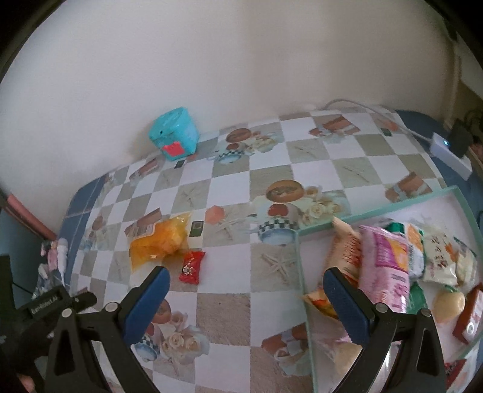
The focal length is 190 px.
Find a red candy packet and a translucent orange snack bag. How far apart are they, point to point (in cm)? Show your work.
Red candy packet: at (190, 272), depth ≈ 21.0 cm
Translucent orange snack bag: at (163, 238), depth ≈ 21.6 cm
Gap in the image plane ≈ 5.4 cm
Depth gap = 21.6 - 21.0 = 0.6 cm
Total distance = sqrt(gap in the image plane^2 + depth gap^2) = sqrt(5.4^2 + 0.6^2) = 5.4 cm
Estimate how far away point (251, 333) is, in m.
0.167
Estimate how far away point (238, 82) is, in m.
0.298
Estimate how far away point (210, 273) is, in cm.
21.7
